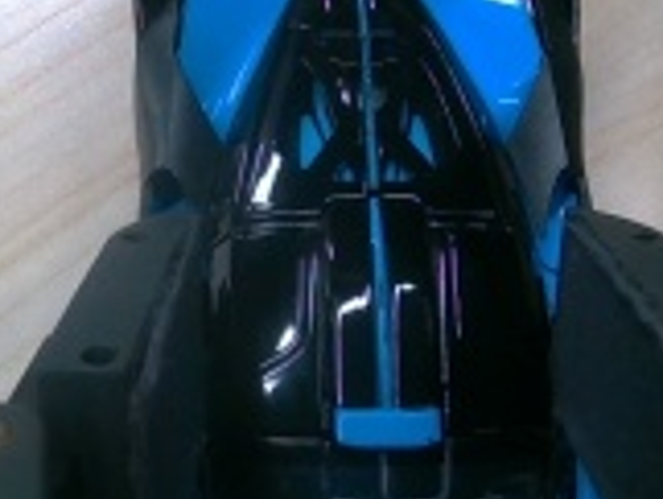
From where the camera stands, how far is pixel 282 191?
0.329 feet

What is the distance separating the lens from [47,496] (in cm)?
6.1

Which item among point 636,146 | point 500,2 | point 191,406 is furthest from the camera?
point 636,146

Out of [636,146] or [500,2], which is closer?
[500,2]

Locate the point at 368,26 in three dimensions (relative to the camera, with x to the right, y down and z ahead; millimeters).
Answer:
(5, -29, 115)

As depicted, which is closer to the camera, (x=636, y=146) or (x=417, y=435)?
(x=417, y=435)

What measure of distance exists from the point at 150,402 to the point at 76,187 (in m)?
0.087

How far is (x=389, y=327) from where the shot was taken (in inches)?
3.60

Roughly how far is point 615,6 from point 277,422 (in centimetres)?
12.2

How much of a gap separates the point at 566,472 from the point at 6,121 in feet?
0.373

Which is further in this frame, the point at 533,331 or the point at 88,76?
the point at 88,76

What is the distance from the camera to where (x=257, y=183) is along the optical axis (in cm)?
10.1

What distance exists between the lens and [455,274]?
0.096 meters

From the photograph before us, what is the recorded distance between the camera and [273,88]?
0.110 m

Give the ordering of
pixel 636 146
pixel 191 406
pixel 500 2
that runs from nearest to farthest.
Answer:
pixel 191 406, pixel 500 2, pixel 636 146

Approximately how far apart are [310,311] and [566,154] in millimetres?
40

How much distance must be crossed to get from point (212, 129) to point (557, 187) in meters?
0.042

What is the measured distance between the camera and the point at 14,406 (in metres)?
0.070

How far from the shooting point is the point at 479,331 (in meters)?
0.094

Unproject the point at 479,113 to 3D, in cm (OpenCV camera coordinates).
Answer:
(1.8, -1.6, 10.9)

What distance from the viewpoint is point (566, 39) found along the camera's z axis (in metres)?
0.123

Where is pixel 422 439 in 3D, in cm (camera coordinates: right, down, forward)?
(0.9, 1.9, 8.9)
